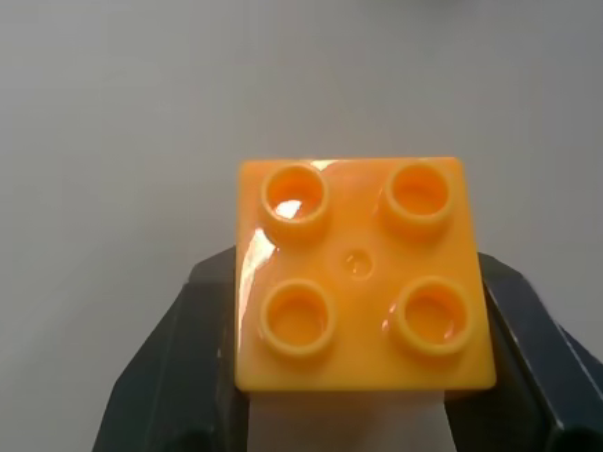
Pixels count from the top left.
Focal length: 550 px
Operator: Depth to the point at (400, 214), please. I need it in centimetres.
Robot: Close to 7.4 centimetres.
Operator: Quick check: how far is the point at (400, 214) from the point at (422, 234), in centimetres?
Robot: Estimated: 0.4 centimetres.
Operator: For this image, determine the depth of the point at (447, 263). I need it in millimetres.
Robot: It's about 76 millimetres away.
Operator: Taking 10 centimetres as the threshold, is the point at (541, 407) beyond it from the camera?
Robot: Nope
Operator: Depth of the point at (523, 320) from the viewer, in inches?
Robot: The point at (523, 320) sits about 2.9 inches away.
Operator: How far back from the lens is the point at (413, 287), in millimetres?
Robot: I'd say 70 millimetres.
